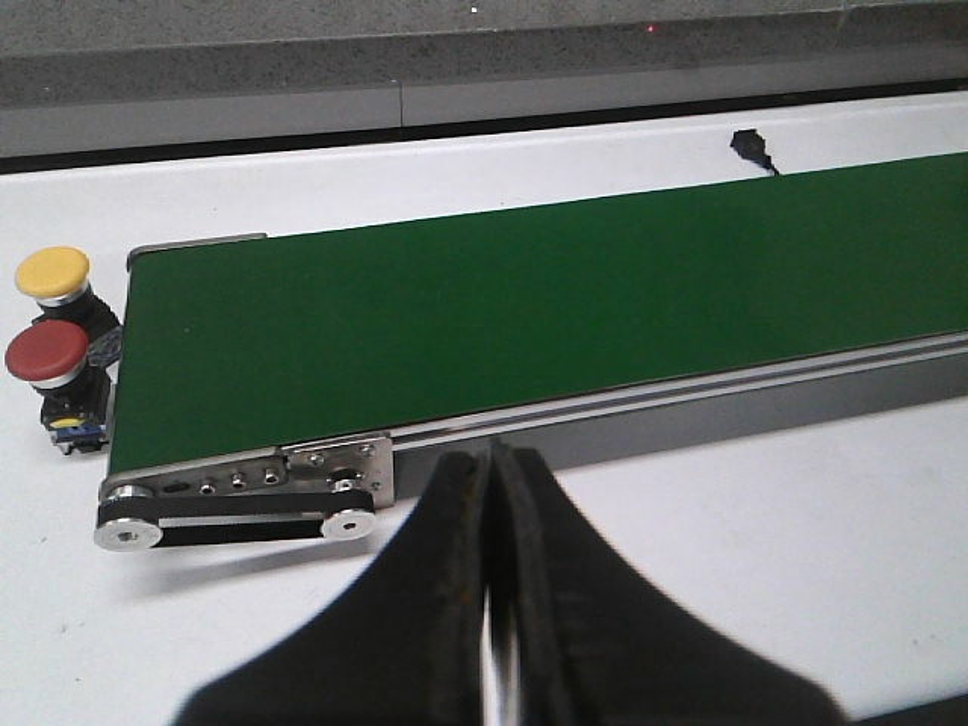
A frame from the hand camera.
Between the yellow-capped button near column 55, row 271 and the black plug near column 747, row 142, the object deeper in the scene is the black plug.
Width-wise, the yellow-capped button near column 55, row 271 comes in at 0.037 metres.
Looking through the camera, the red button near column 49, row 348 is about 0.380 metres away.
